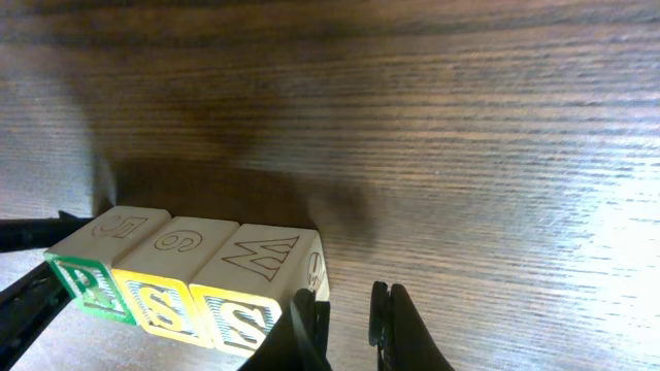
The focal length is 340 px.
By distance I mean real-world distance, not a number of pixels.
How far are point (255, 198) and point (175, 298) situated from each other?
0.039 metres

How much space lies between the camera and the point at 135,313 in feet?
0.376

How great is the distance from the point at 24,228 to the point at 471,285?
0.500 ft

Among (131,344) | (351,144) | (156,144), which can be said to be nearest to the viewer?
(351,144)

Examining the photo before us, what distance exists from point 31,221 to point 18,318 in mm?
33

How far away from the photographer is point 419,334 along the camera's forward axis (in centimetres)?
6.4

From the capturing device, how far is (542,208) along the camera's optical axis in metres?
0.086

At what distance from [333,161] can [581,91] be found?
61 mm

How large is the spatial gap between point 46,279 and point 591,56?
7.03 inches

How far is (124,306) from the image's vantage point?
4.51 inches

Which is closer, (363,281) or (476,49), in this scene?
(476,49)

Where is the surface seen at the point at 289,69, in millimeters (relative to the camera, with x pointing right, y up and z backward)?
(-10, 30, -89)

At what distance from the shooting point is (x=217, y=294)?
9.5 centimetres

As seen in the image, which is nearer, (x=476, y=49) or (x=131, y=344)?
(x=476, y=49)

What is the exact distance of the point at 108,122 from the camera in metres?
0.118

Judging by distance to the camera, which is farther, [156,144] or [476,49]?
[156,144]

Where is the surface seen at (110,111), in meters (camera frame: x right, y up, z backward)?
(-0.075, 0.025, -0.115)

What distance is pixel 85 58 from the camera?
0.107 m

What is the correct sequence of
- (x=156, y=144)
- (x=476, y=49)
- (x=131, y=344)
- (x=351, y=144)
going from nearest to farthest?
(x=476, y=49)
(x=351, y=144)
(x=156, y=144)
(x=131, y=344)

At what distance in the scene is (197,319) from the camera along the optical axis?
104mm

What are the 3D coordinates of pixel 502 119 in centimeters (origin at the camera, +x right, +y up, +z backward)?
(4.2, 1.6, -7.9)

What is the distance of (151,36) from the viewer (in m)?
0.096

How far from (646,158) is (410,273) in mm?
66
